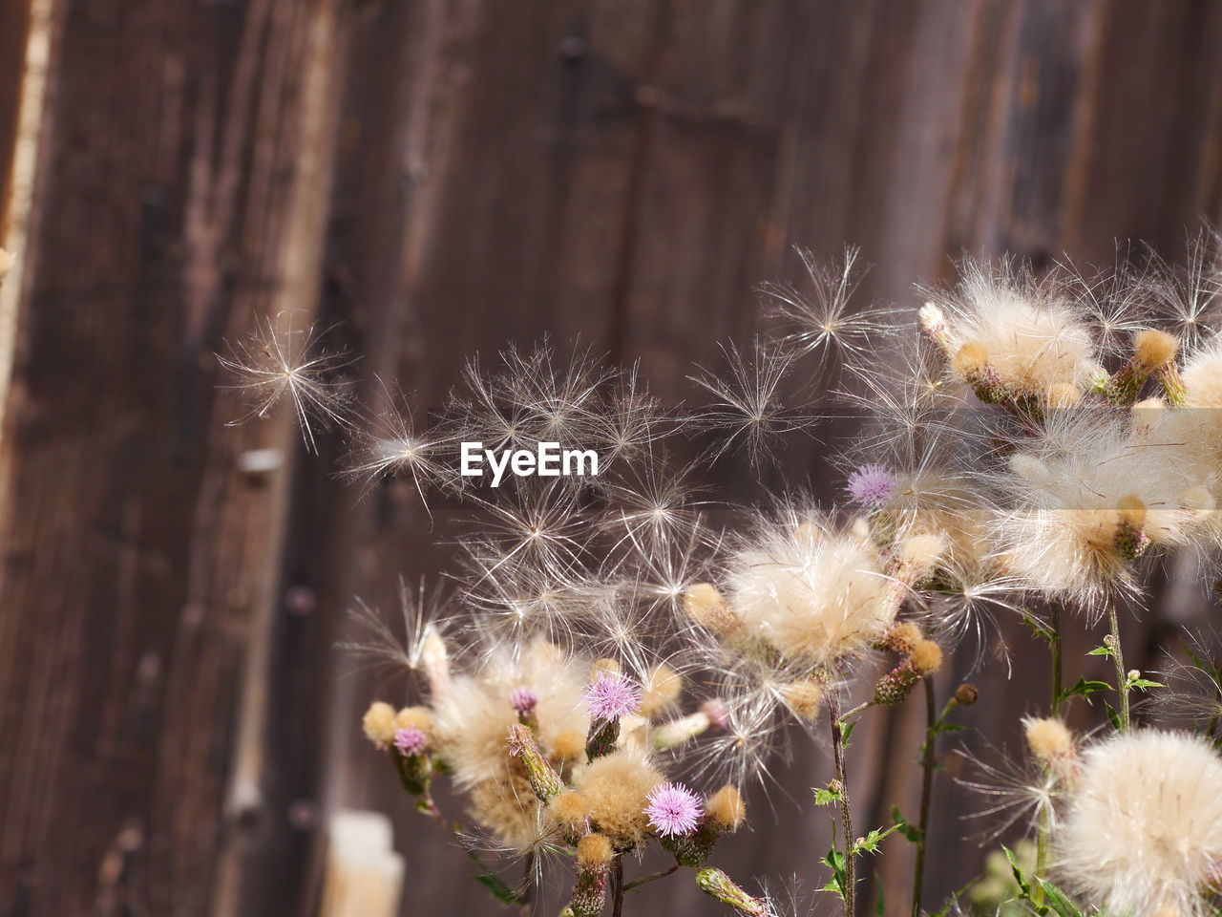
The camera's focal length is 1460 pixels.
[INFO] the thin green stem at (1118, 663) measured width: 0.2 cm
[INFO] depth to the thin green stem at (1118, 663): 31.1 cm
[INFO] the thorny stem at (1056, 712) z-depth: 32.6 cm
